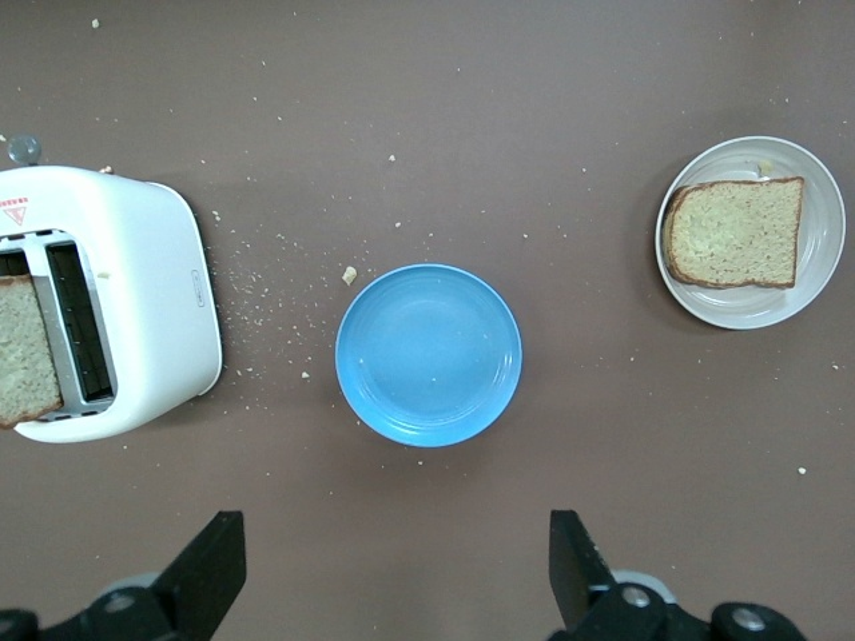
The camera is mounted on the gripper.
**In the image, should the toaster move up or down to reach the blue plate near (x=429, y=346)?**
down

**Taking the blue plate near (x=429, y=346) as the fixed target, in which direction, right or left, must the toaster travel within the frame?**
right

